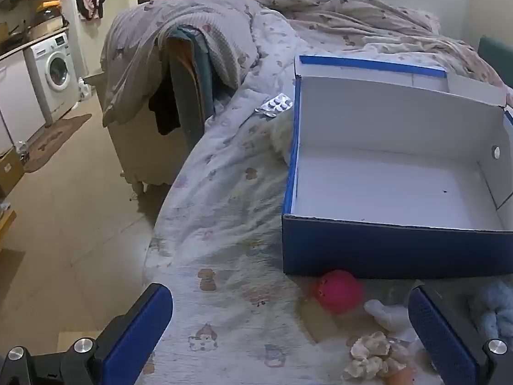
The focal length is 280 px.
the pink soft toy at (x=337, y=290) span across: 4.4 centimeters
the blue box at (x=413, y=175) depth (from camera): 40.7 centimeters
